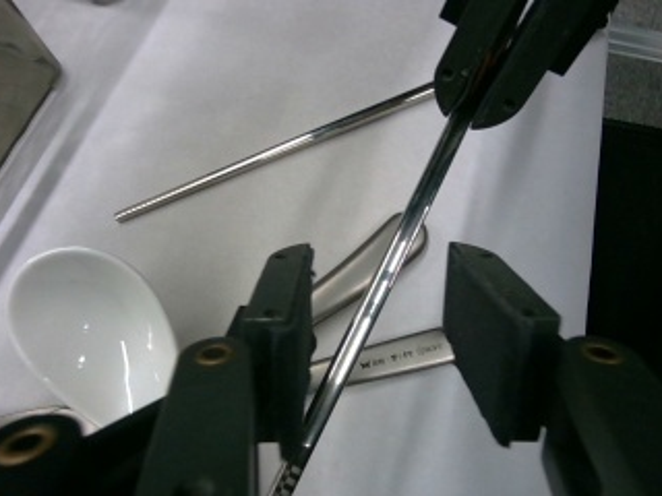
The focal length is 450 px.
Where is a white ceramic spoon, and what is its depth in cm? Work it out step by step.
Pixel: (92, 333)
Edges: (30, 367), (153, 293)
Size in pixels = sqrt((153 - 30)^2 + (367 - 293)^2) = 144 px
Physical size ≈ 4.1 cm
Depth = focal length * physical size / size in pixels = 450 * 4.1 / 144 = 12.8 cm
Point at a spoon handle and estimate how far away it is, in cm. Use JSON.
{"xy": [342, 286], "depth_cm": 16.7}
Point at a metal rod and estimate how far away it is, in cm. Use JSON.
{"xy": [420, 94], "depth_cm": 20.2}
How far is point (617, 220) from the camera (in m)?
0.252
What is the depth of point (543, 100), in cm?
20.2
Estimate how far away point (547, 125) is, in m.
0.197
